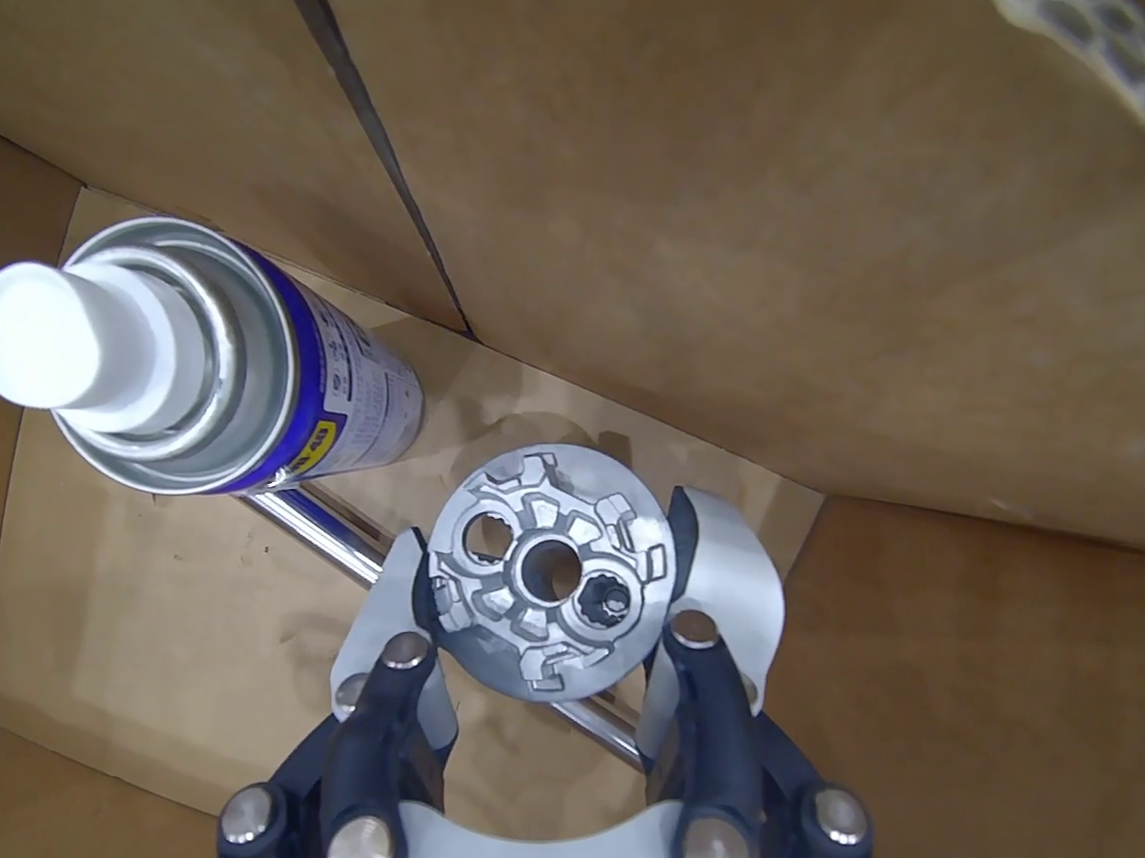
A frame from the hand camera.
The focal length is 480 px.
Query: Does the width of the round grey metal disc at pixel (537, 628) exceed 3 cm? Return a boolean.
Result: true
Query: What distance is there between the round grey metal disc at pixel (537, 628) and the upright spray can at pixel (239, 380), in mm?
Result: around 70 mm
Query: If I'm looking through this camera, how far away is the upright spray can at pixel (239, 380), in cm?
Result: around 7.2 cm
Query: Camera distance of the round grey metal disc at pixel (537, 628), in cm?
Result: around 10.2 cm
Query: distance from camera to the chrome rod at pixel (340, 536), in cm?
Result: around 16.5 cm
